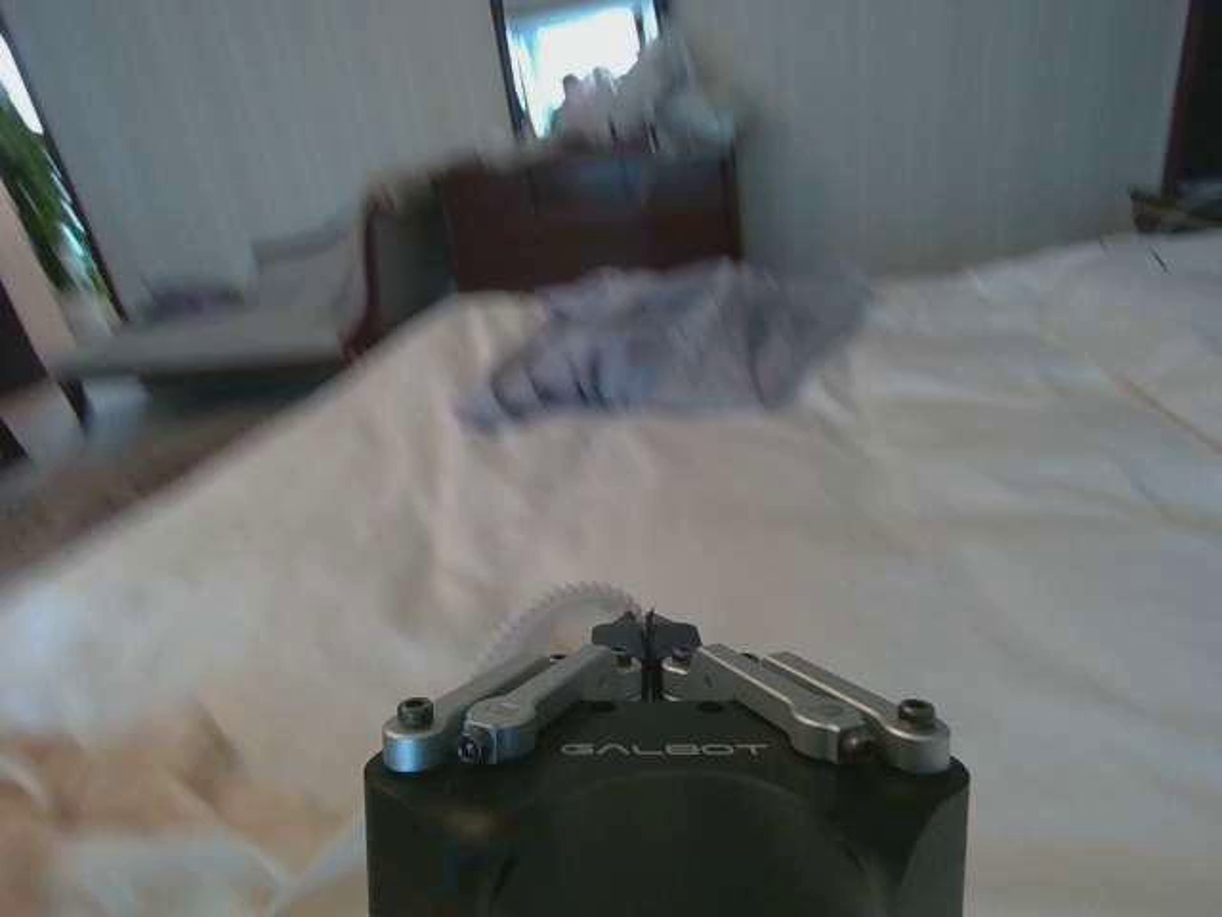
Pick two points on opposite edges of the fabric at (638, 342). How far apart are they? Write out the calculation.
Real span ≈ 50.9 cm
Endpoints: (515, 352), (856, 326)
Span in pixels = √((856 - 515)² + (352 - 326)²) = 342 px
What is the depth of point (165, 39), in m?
3.383
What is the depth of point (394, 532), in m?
0.686
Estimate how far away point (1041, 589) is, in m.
0.485
